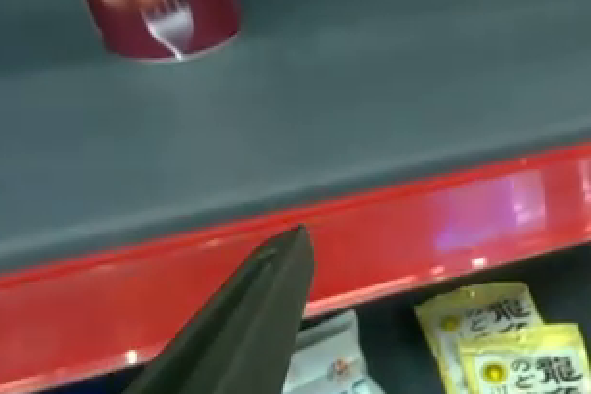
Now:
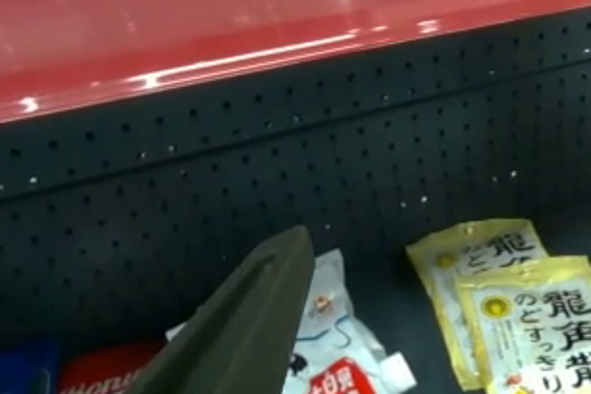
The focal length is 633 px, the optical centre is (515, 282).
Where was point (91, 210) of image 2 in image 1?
hidden
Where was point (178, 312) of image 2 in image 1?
hidden
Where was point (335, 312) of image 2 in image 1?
[352, 375]
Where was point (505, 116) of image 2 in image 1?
hidden
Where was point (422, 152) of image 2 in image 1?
hidden
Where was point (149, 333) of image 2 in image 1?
hidden
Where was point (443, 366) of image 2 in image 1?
out of view
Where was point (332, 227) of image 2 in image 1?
hidden
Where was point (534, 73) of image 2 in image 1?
hidden
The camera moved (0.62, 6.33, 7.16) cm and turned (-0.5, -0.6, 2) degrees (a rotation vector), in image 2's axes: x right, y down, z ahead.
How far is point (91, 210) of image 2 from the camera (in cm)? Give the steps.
In image 1: hidden, so can't triangulate
Depth ≈ 49.5 cm
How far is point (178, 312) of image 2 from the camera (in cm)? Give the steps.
In image 1: hidden, so can't triangulate
Depth ≈ 58.1 cm
